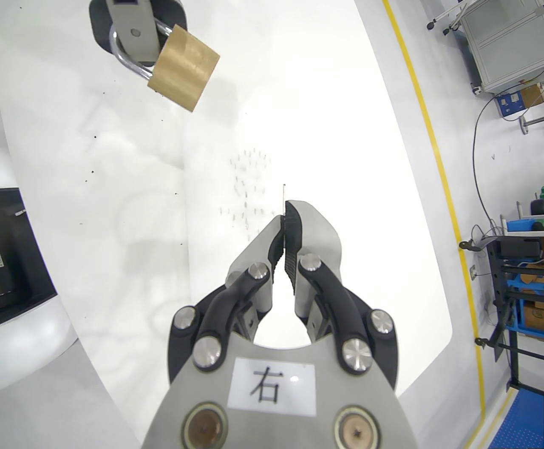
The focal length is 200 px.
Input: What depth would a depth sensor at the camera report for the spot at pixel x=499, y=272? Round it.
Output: 171cm, roughly.
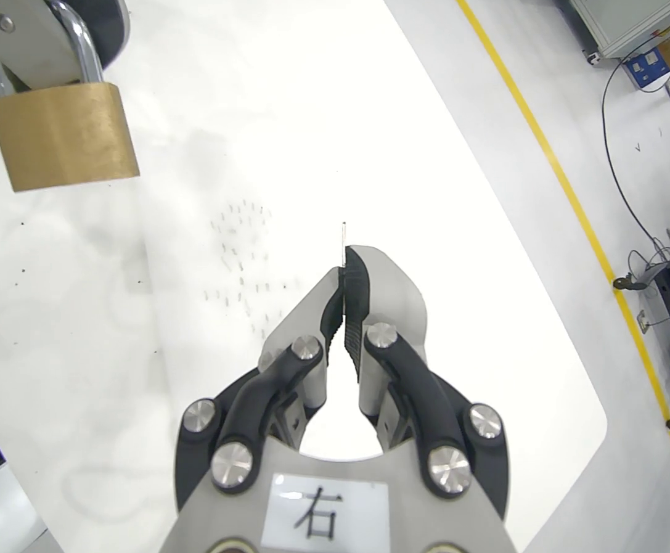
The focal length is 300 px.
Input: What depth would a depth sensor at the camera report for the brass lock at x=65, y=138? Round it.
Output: 9cm, roughly.
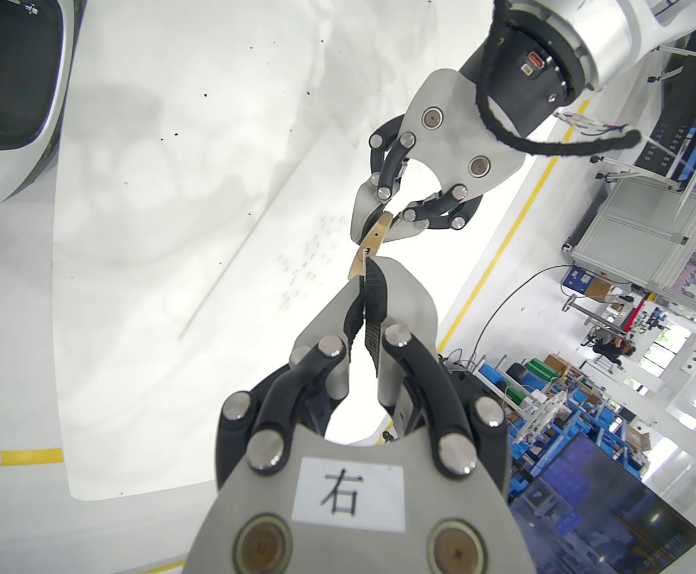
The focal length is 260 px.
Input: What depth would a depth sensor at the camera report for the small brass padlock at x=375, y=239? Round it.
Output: 16cm, roughly.
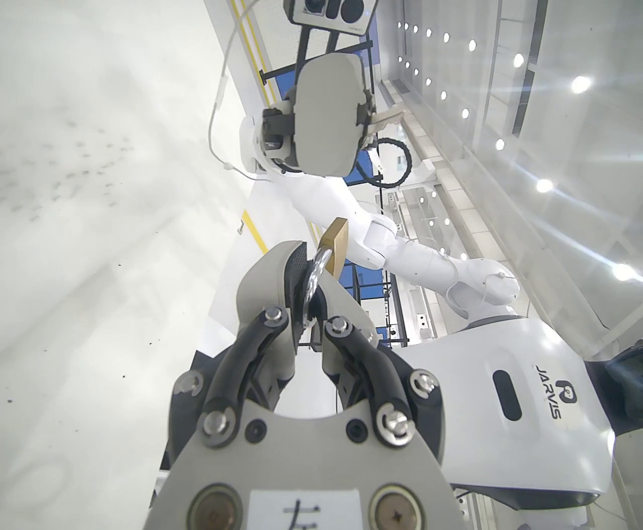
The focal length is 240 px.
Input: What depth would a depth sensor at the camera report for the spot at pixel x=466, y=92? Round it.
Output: 500cm, roughly.
